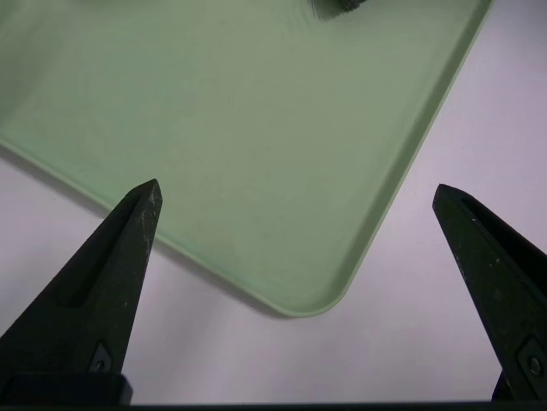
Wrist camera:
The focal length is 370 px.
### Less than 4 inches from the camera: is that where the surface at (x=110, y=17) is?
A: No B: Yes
A: No

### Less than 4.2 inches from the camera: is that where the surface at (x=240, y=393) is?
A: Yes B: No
B: No

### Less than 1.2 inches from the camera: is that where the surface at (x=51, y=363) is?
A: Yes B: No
B: No

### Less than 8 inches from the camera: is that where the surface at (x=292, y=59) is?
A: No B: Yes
A: No

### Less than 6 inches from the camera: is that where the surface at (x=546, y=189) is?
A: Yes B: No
B: No

